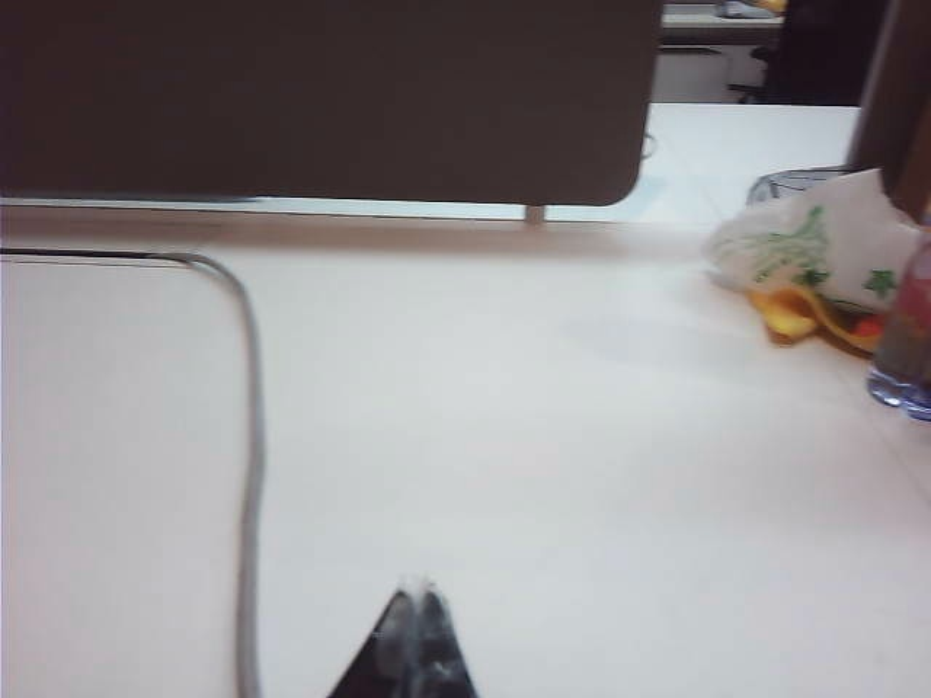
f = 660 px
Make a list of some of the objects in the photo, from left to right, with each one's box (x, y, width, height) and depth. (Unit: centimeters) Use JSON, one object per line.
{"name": "gray cable", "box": [0, 247, 266, 451], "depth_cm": 25.7}
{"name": "dark desk divider panel", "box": [1, 0, 661, 205], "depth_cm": 62.9}
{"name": "white plastic bag", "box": [704, 170, 215, 143], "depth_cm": 45.8}
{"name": "yellow banana peel", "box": [748, 286, 134, 67], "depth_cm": 49.2}

